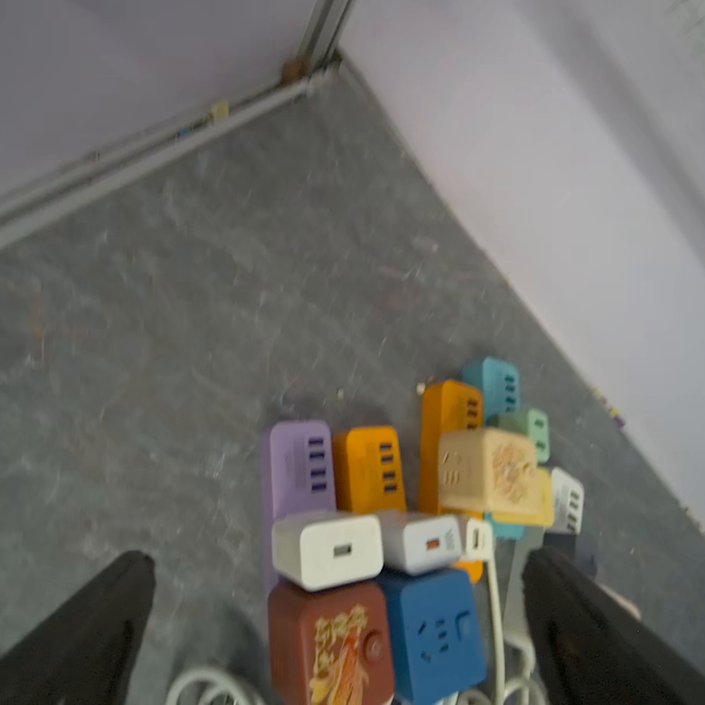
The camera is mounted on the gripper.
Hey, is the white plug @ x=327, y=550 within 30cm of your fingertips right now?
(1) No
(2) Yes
2
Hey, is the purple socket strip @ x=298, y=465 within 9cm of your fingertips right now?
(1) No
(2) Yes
1
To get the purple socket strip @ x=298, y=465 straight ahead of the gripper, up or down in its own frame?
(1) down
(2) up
1
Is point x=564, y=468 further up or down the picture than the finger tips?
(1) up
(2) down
1
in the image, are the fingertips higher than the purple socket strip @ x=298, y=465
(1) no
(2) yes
1
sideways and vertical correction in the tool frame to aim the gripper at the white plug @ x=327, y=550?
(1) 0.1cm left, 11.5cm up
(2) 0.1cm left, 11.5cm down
2
